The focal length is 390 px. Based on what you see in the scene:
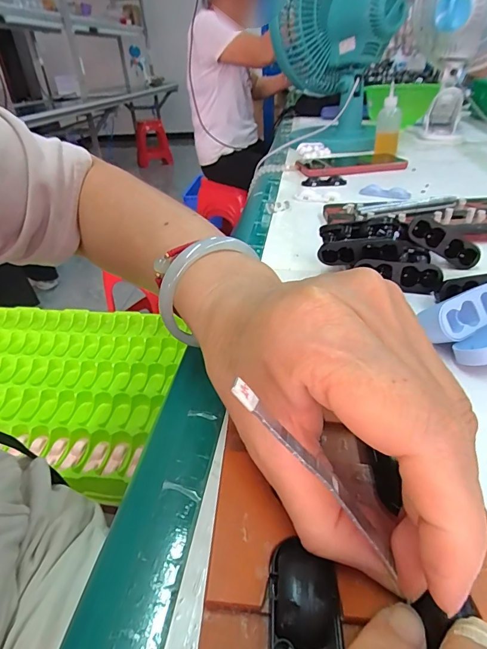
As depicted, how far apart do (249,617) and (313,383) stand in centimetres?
7.5

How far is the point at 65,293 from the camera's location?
1982mm

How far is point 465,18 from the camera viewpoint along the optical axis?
0.66 m

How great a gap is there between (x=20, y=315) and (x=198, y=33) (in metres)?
1.31

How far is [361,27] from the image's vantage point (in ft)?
2.23

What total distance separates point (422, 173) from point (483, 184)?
8.9cm

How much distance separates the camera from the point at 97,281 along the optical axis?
1.96 metres

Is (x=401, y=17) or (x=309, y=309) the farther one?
(x=401, y=17)

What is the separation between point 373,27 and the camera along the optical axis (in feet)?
2.22

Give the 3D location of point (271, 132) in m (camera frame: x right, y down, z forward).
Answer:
(0.195, -1.321, 2.677)

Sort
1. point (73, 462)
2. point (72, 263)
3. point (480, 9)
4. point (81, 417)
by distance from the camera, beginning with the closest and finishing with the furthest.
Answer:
point (73, 462) → point (81, 417) → point (480, 9) → point (72, 263)

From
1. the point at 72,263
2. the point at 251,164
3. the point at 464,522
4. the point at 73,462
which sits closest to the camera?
the point at 464,522

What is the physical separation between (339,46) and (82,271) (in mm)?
1614

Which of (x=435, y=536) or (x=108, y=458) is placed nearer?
(x=435, y=536)

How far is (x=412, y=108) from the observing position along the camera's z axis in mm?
1001

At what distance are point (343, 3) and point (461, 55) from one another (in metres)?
0.30

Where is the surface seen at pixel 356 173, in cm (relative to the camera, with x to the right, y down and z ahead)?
(17.2, -22.9, 59.1)

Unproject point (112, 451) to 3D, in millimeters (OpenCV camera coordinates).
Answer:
(-183, 178, 542)

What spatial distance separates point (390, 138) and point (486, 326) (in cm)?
54.1

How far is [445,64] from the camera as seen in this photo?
790mm

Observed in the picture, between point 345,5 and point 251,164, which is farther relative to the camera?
point 251,164

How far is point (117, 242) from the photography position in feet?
0.78

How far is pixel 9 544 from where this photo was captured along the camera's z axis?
0.879 feet
